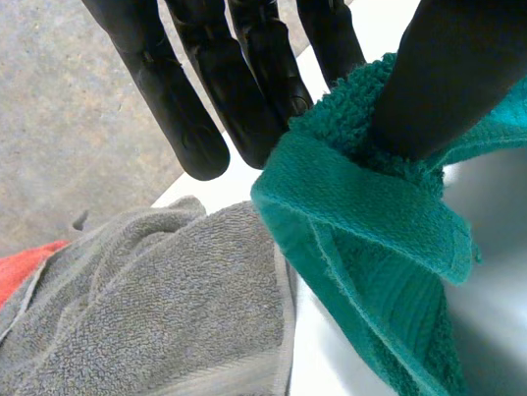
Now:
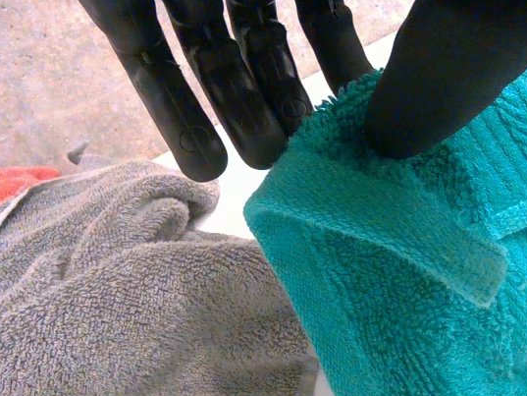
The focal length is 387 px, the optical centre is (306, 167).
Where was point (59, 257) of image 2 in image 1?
[80, 304]
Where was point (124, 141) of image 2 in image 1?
[120, 198]
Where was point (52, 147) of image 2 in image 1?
[61, 223]
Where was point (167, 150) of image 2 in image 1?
[161, 193]
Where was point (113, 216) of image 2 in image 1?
[111, 260]
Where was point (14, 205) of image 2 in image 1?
[38, 277]
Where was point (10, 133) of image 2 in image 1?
[21, 222]
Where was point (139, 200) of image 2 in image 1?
[131, 242]
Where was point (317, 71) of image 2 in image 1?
hidden
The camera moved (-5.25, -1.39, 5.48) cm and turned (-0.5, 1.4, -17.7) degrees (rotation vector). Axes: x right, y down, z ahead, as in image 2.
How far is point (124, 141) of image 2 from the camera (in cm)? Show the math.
In image 1: (120, 198)
Lens distortion: small
Corrected for the turn = (120, 198) rotated by (0.5, -1.4, 17.7) degrees = (108, 135)
Shift in x = 108 - 124 = -16 px
Pixels from centre = 108 - 306 = -198 px
Depth = (focal length × move right - pixels from centre × move ahead) / shift = (387 × (-5.25) - (-198) × 5.48) / (-16) = (-2031.75 - (-1085.04)) / (-16) = -946.71 / (-16) = 59.2 cm
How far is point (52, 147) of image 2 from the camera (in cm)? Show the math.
In image 1: (61, 223)
Lens distortion: small
Corrected for the turn = (61, 223) rotated by (0.5, -1.4, 17.7) degrees = (43, 141)
Shift in x = 43 - 52 = -9 px, too small to triangulate
Depth by eye ≈ 55.6 cm
